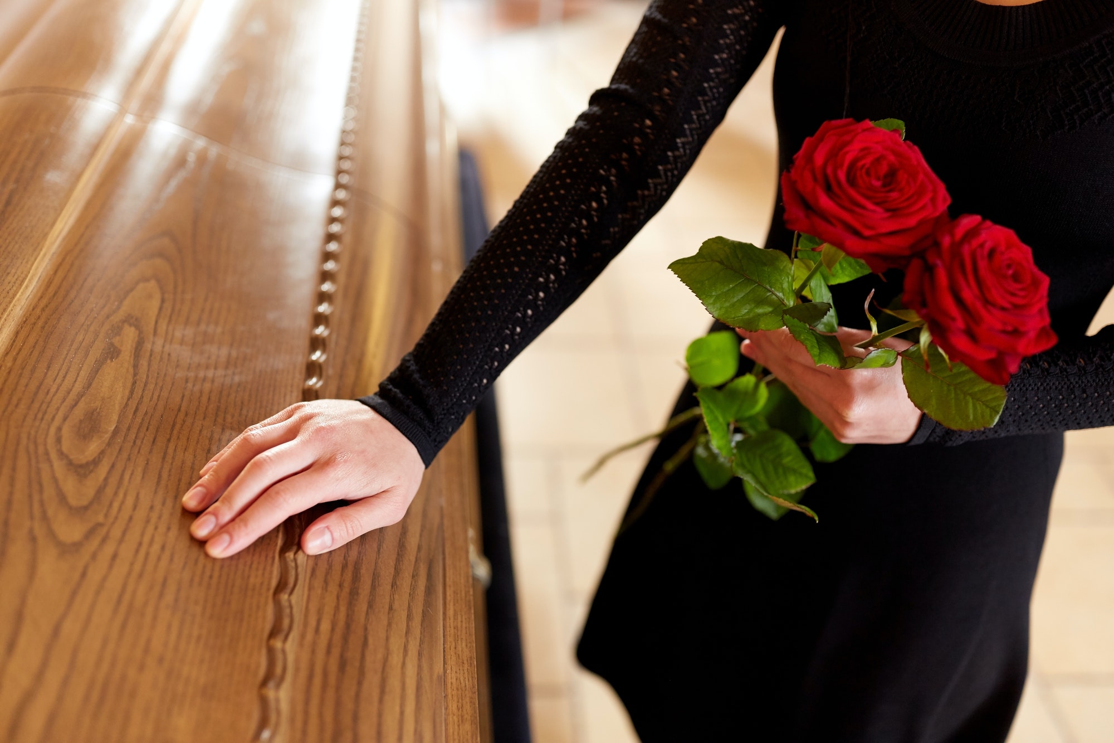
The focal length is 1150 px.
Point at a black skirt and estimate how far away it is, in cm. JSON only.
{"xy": [831, 599], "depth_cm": 99.5}
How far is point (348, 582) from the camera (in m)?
0.713
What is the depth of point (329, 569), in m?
0.716
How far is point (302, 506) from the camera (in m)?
0.727
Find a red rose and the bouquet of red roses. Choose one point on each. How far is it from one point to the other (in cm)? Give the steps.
Red rose: pixel (981, 297), depth ≈ 60.2 cm
Bouquet of red roses: pixel (844, 243), depth ≈ 61.7 cm
Gap across the image ≈ 7.4 cm
Depth gap = 61.7 − 60.2 = 1.5 cm
Distance = √(gap across the image² + depth gap²) = √(7.4² + 1.5²) = 7.6 cm
